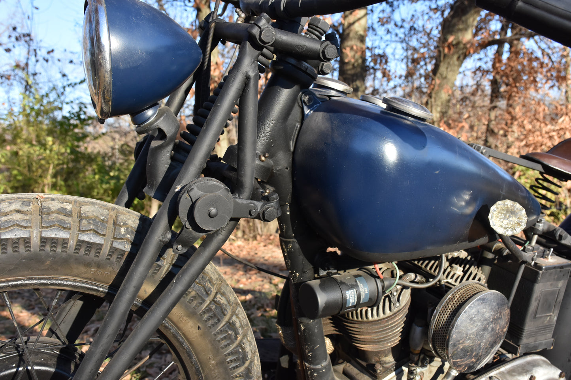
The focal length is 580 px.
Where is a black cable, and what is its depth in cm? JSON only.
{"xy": [252, 264], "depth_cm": 137.9}
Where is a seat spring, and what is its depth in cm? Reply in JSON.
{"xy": [546, 188], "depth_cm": 152.8}
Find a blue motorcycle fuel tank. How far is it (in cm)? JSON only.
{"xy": [394, 184], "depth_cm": 103.7}
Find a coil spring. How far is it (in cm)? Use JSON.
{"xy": [198, 126], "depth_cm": 104.5}
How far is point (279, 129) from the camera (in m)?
1.058
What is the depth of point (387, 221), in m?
1.052
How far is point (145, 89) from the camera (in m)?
0.925
